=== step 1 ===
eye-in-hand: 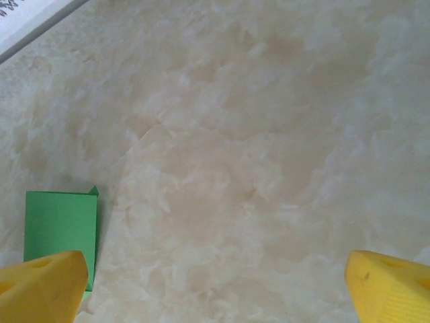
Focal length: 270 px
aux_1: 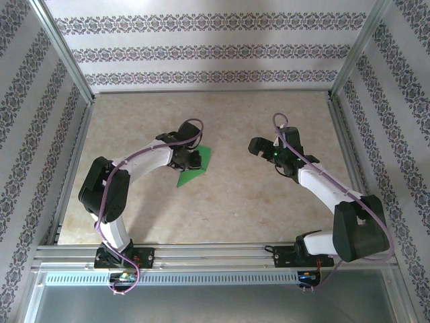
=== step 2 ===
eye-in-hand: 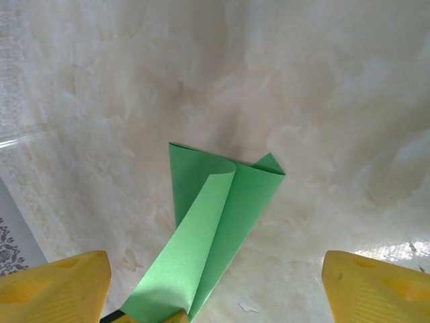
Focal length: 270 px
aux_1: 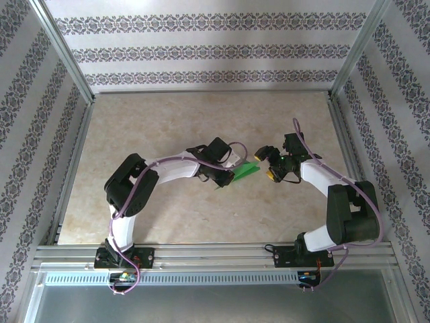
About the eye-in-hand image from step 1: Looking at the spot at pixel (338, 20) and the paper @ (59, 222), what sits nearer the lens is the spot at pixel (338, 20).
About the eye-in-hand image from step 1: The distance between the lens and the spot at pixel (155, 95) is 29.1 centimeters.
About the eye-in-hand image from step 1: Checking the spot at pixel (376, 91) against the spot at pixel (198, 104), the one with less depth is the spot at pixel (376, 91).
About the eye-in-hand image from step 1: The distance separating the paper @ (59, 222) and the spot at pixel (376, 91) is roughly 32.3 centimeters.
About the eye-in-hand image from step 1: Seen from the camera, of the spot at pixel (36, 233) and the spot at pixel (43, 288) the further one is the spot at pixel (36, 233).
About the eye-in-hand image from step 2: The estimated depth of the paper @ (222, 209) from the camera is 15.7 centimeters.
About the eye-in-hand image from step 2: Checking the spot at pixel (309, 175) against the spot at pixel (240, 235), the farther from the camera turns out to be the spot at pixel (240, 235).
